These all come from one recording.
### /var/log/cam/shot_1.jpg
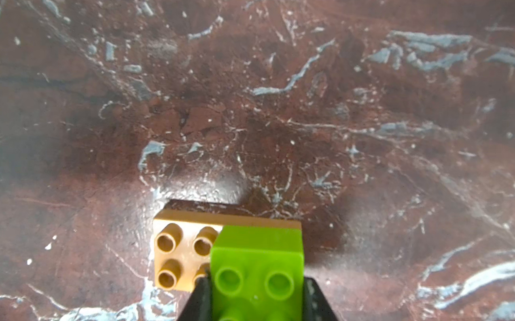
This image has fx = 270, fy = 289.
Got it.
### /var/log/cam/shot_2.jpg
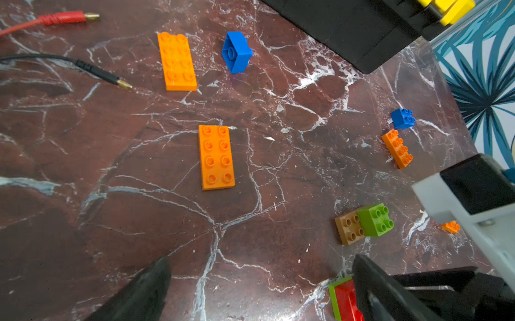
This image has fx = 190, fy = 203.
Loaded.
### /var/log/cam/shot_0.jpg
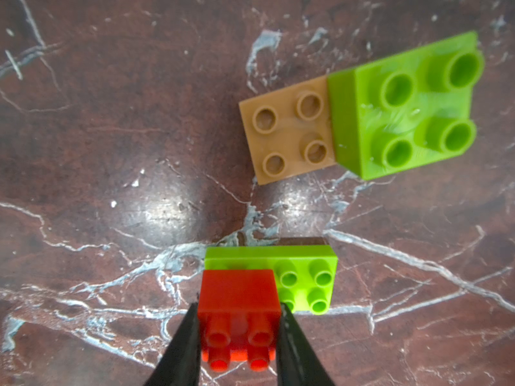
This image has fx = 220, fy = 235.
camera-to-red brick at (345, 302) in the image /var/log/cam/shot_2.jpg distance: 0.196 m
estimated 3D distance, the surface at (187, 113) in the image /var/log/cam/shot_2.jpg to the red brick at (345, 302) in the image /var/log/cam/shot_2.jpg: 0.251 m
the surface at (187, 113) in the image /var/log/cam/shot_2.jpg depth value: 0.208 m
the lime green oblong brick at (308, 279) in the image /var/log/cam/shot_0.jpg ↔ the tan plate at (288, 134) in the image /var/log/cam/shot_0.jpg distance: 0.067 m
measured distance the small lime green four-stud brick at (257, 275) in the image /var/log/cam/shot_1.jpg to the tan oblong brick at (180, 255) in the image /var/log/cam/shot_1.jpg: 0.044 m
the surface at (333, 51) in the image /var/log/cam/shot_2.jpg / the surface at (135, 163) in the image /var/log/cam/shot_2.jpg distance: 0.374 m
